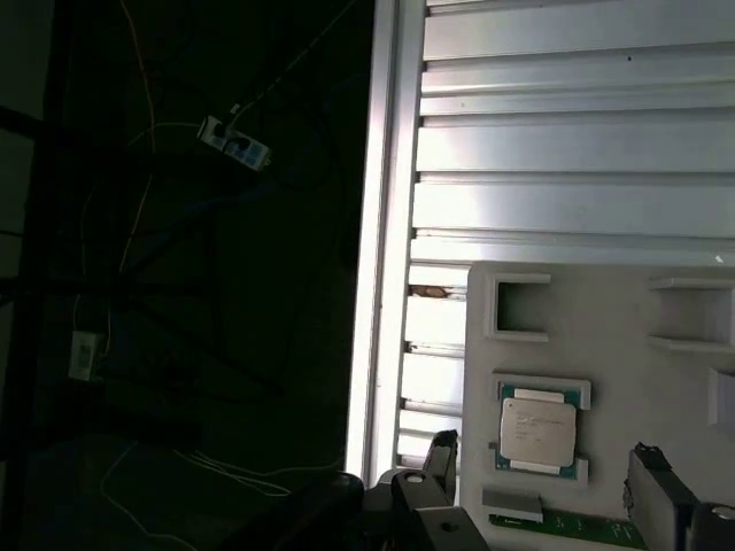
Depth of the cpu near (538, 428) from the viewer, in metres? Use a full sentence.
The camera is separated from the cpu near (538, 428) by 0.275 m.
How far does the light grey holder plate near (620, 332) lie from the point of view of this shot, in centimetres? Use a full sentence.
The camera sees the light grey holder plate near (620, 332) at a depth of 27.1 cm.
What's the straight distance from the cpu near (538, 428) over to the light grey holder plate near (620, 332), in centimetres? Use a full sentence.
Between the cpu near (538, 428) and the light grey holder plate near (620, 332), the distance is 7.6 cm.
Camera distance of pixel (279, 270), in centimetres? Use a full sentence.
In this image, the depth of pixel (279, 270) is roughly 113.5 cm.
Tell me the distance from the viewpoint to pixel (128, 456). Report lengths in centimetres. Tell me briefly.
Pixel (128, 456) lies at roughly 122.9 cm from the camera.
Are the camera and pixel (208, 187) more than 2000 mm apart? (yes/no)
no
